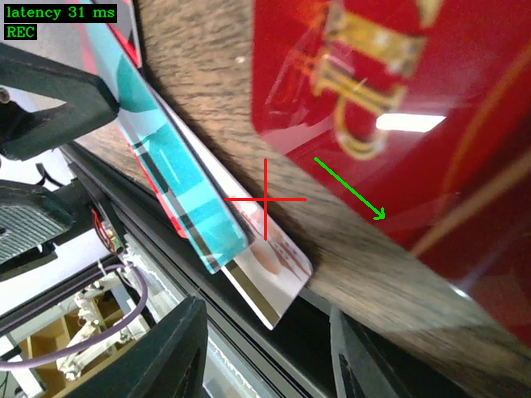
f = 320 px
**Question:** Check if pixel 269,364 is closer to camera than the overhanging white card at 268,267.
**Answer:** No

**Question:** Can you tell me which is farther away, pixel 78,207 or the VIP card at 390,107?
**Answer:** Pixel 78,207

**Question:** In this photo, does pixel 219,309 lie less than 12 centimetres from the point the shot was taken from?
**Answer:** No

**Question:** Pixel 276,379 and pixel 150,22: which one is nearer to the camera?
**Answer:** Pixel 150,22

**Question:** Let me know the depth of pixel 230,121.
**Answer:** Approximately 6.6 centimetres

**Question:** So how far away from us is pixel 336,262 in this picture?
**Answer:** Approximately 6.1 centimetres

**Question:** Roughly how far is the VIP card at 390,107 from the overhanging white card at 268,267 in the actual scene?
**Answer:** Approximately 5.7 centimetres

